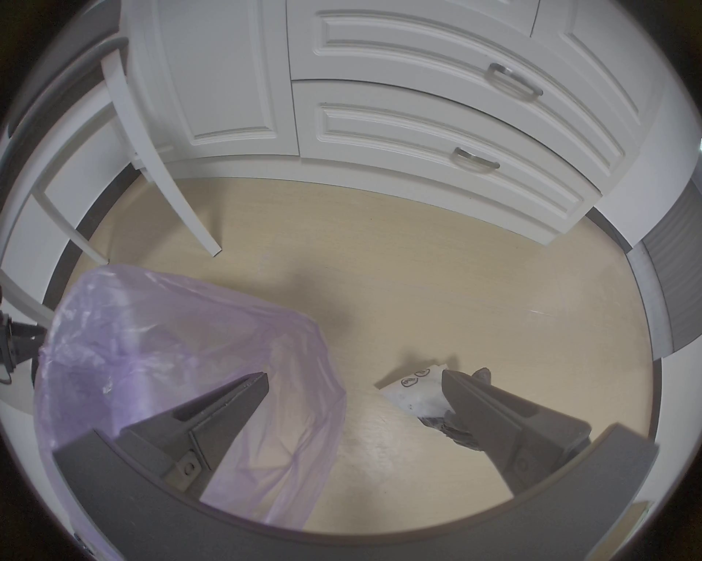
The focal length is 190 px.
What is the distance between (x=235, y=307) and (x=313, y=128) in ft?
1.330

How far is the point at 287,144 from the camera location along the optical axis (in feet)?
1.248

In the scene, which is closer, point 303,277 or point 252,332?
point 252,332

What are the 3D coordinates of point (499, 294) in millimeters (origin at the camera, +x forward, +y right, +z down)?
(361, 337, 30)

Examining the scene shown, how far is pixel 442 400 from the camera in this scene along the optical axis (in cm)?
19.6

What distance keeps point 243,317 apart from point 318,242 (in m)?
0.210

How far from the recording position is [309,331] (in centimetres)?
30.8

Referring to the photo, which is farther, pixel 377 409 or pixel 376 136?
pixel 376 136

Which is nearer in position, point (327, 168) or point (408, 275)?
point (408, 275)

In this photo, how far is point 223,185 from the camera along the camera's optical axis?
482mm

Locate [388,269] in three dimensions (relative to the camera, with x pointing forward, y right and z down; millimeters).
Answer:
(371, 76, -23)

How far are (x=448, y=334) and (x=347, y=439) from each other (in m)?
0.244

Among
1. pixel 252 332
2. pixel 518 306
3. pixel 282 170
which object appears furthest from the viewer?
pixel 282 170

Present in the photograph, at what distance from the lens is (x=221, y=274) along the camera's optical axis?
34.4 cm

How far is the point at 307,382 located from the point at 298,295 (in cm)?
14.8

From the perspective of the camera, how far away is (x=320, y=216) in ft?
1.405

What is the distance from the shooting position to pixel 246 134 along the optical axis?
0.358 m

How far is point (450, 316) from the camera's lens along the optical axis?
1.088 ft

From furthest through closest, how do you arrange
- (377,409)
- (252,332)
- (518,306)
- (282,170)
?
1. (282,170)
2. (518,306)
3. (252,332)
4. (377,409)

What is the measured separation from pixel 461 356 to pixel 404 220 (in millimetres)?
321

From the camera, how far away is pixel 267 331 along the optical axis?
1.007 ft

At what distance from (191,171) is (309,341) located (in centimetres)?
70.4

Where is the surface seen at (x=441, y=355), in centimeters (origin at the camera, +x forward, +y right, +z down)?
(29.7, 15.7, 12.9)
